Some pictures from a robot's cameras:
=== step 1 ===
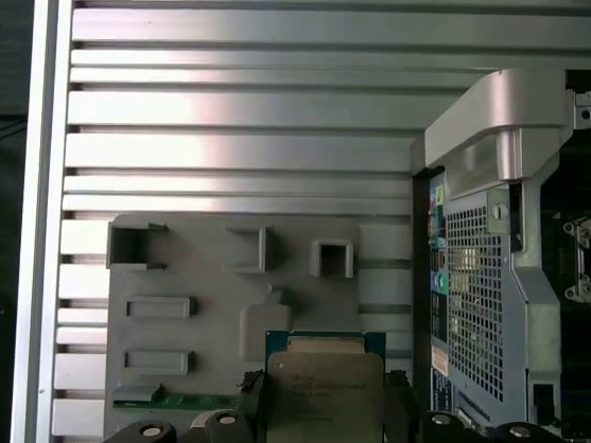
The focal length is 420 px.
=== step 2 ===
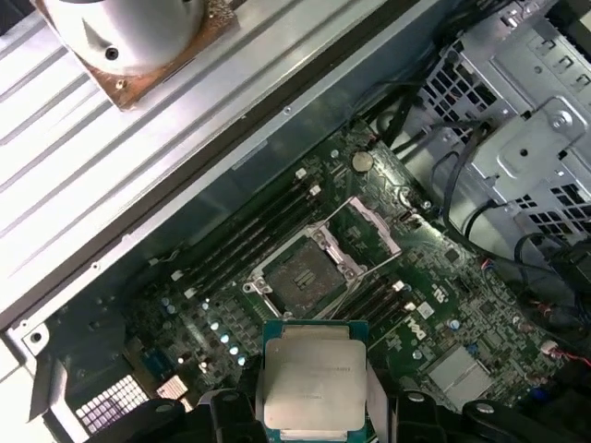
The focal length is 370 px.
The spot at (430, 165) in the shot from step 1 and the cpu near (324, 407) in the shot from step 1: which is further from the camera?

The spot at (430, 165) in the shot from step 1.

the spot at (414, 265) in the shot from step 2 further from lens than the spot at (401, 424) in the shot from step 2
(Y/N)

Y

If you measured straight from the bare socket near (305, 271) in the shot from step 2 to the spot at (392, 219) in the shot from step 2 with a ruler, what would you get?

It comes to 9.6 centimeters.

